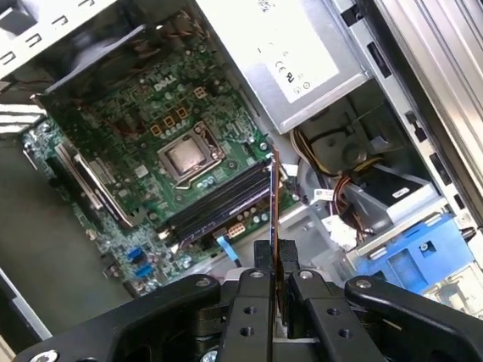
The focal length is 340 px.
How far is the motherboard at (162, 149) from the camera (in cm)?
40.9
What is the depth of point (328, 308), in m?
0.095
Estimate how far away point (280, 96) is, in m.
0.247
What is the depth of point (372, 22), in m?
0.229
